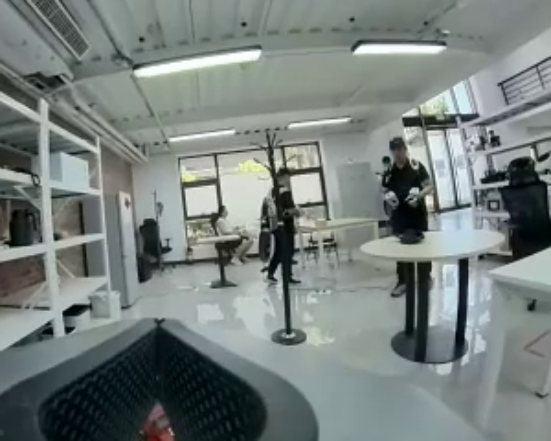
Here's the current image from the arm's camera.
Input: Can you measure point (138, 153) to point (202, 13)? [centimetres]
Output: 344cm
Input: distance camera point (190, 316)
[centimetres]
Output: 285cm
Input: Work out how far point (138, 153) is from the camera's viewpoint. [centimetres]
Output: 475cm
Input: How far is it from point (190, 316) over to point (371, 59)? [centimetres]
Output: 393cm
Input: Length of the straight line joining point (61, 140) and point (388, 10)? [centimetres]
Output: 335cm
